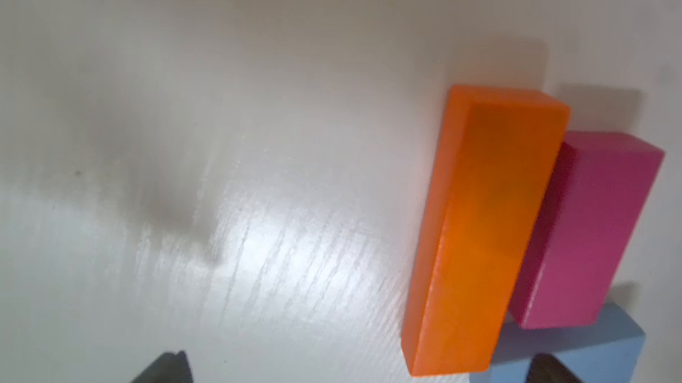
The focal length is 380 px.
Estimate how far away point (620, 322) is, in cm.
14.5
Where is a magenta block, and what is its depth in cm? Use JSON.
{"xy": [608, 164], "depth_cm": 10.9}
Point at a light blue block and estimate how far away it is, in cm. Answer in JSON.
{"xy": [597, 350], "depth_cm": 14.2}
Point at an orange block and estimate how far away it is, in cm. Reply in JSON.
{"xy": [502, 131], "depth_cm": 9.9}
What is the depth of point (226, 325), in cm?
12.6
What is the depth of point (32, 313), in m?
0.11
